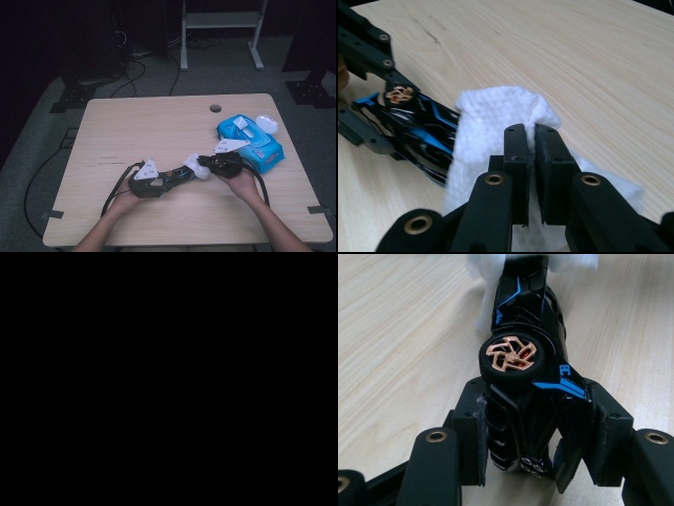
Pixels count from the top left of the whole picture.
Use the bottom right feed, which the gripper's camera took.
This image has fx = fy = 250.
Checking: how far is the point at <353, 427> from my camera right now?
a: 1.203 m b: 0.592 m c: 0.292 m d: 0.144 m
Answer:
d
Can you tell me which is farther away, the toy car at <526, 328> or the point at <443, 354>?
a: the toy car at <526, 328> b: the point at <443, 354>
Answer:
b
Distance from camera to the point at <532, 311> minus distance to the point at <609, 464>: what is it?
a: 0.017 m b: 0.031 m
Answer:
b
